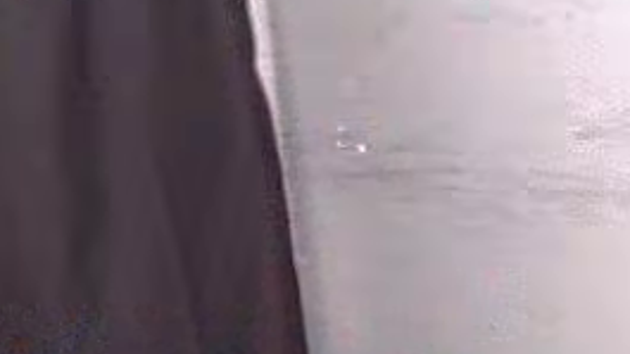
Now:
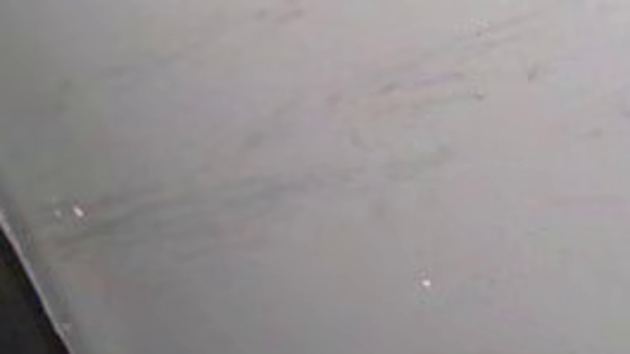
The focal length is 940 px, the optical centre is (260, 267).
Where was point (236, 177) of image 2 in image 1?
[553, 166]
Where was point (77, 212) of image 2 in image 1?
[359, 149]
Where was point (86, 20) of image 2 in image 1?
out of view
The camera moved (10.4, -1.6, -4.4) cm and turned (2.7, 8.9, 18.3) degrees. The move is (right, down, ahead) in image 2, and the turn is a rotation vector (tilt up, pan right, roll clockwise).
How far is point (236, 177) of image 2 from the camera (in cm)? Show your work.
Same point in image 1: (553, 166)
Lens distortion: small
Corrected for the turn = (553, 166) rotated by (-2.7, -8.9, -18.3) degrees = (363, 152)
Disparity in x = 363 - 236 = 127 px
Pixels from centre = 363 - 260 = 103 px
Depth = (focal length * move right - pixels from centre * move ahead) / disparity = (940 * 10.4 - 103 * (-4.4)) / 127 = (9776 - (-453.2)) / 127 = 10229.2 / 127 = 80.5 cm
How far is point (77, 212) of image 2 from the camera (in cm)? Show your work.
Same point in image 1: (359, 149)
Lens distortion: small
Corrected for the turn = (359, 149) rotated by (-2.7, -8.9, -18.3) degrees = (180, 191)
Disparity in x = 180 - 77 = 103 px
Pixels from centre = 180 - 260 = -80 px
Depth = (focal length * move right - pixels from centre * move ahead) / disparity = (940 * 10.4 - (-80) * (-4.4)) / 103 = (9776 - 352) / 103 = 9424 / 103 = 91.5 cm
